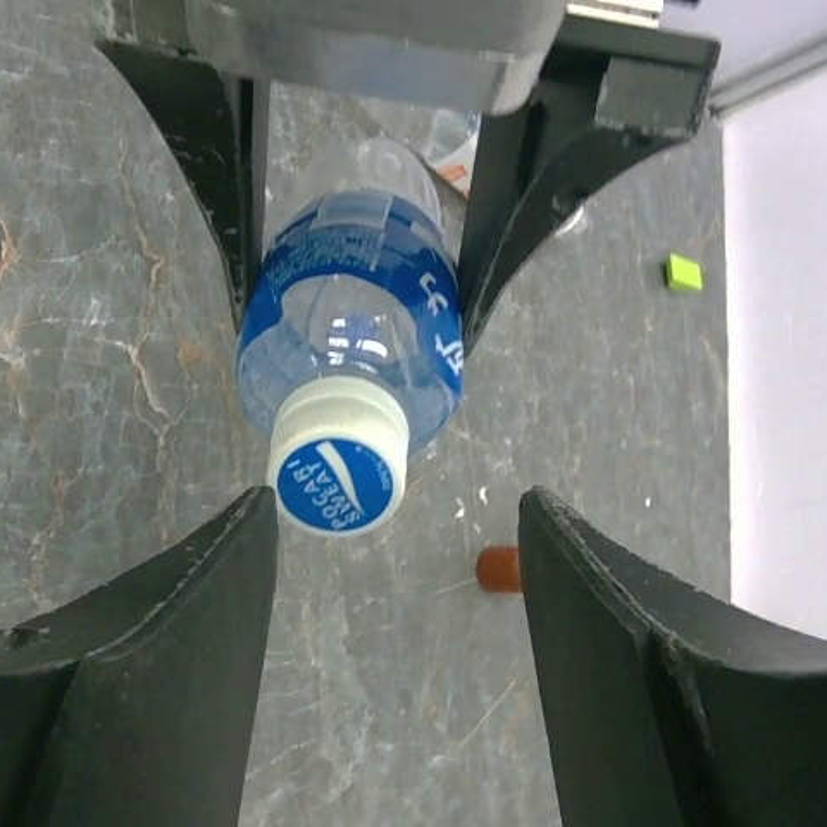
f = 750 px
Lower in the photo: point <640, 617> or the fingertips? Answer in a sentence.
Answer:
In the photo, point <640, 617> appears lower than the fingertips.
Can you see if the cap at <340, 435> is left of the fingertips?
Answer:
Yes
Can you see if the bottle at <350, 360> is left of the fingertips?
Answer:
Yes
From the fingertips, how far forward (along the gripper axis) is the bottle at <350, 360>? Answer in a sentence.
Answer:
The forward offset of the bottle at <350, 360> from the gripper's fingertips along the gripper's pointing direction is 0.041m.
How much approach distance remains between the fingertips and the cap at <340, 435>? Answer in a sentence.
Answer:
Ignoring sideways offset, the cap at <340, 435> is ahead of the fingertips along the approach axis by 0.011m.
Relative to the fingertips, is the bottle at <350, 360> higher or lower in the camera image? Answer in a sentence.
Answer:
The bottle at <350, 360> is higher in the camera image.
